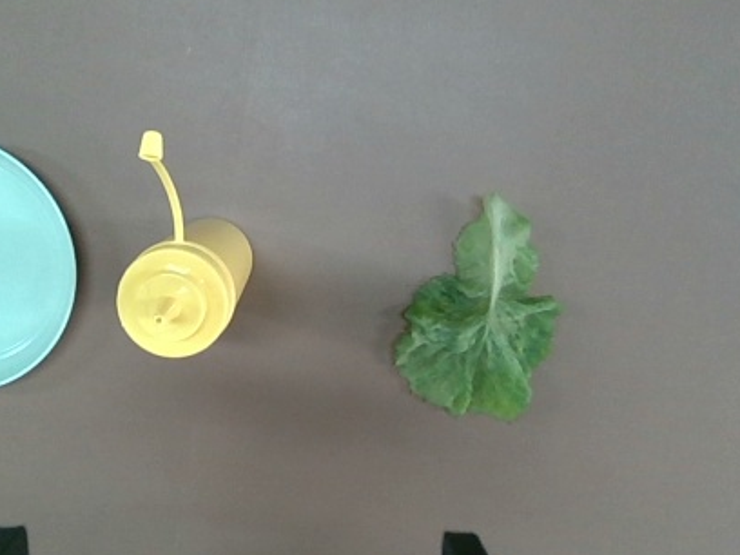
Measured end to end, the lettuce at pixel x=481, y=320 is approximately 6.0 in.
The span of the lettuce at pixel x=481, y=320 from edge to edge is 4.3 in.
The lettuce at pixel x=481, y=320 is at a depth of 20.7 in.
